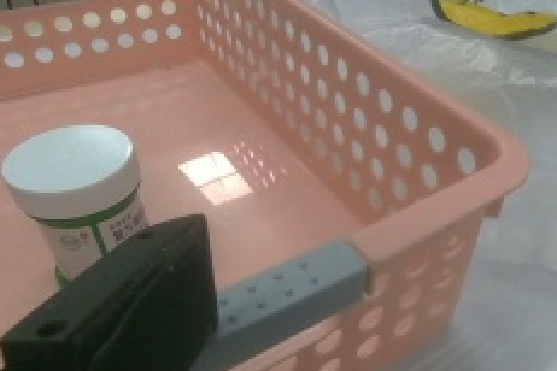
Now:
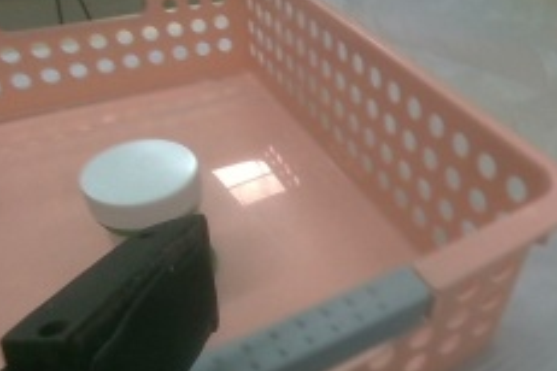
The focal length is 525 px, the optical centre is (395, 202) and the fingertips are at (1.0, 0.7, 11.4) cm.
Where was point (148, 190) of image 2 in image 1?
[79, 177]
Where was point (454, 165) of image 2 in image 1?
[405, 140]
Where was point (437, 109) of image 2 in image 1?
[385, 83]
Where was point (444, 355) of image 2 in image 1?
[400, 337]
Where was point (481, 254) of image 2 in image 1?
[423, 225]
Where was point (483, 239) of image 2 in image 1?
[426, 210]
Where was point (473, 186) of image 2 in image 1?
[424, 161]
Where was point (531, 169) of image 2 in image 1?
[479, 139]
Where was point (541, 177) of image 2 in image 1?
[489, 145]
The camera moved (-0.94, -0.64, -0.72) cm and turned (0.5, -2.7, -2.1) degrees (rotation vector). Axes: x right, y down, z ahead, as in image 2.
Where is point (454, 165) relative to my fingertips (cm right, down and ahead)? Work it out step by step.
In image 1: (405, 140)
Lens distortion: small
Corrected for the turn = (405, 140) rotated by (-0.5, 2.7, 2.1) degrees = (432, 145)
Shift in x = 432 - 454 = -22 px
Pixels from centre = 432 - 395 = 37 px
Depth = (focal length * move right - pixels from centre * move ahead) / shift = (525 * (-0.94) - 37 * (-0.72)) / (-22) = (-493.5 - (-26.64)) / (-22) = -466.86 / (-22) = 21.2 cm
Right of the camera = (x - centre x) * depth / focal length = (454 - 395) * 21.2 / 525 = 2.4 cm
Down from the camera = (y - centre y) * depth / focal length = (165 - 202) * 21.2 / 525 = -1.5 cm
From the fingertips = (right, down, depth) - fingertips = (2.4, -1.5, 21.2) - (1.0, 0.7, 11.4) = (1.4, -2.2, 9.8) cm
Would closing now pinch that exact spot? no
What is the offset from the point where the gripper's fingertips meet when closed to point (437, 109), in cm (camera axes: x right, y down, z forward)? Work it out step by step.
In image 1: (385, 83)
Lens distortion: small
Corrected for the turn = (385, 83) rotated by (-0.5, 2.7, 2.1) degrees = (414, 88)
Shift in x = 414 - 437 = -23 px
Pixels from centre = 414 - 395 = 19 px
Depth = (focal length * move right - pixels from centre * move ahead) / shift = (525 * (-0.94) - 19 * (-0.72)) / (-23) = (-493.5 - (-13.68)) / (-23) = -479.82 / (-23) = 20.9 cm
Right of the camera = (x - centre x) * depth / focal length = (437 - 395) * 20.9 / 525 = 1.7 cm
Down from the camera = (y - centre y) * depth / focal length = (109 - 202) * 20.9 / 525 = -3.7 cm
From the fingertips = (right, down, depth) - fingertips = (1.7, -3.7, 20.9) - (1.0, 0.7, 11.4) = (0.7, -4.4, 9.5) cm
Would closing now pinch that exact spot? no
